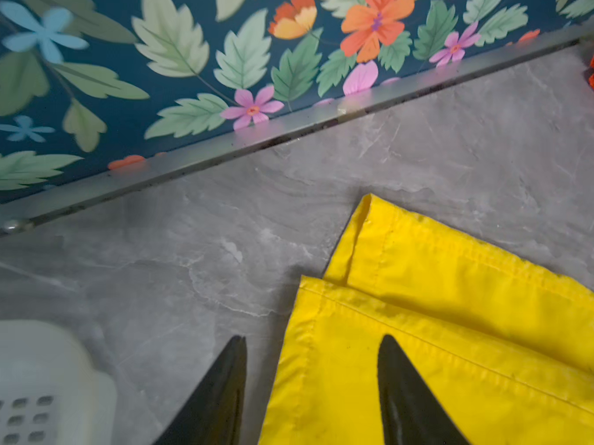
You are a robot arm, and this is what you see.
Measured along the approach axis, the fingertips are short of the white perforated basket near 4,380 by 7 centimeters.
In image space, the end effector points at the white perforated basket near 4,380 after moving down.
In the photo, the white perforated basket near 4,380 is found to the left of the gripper.
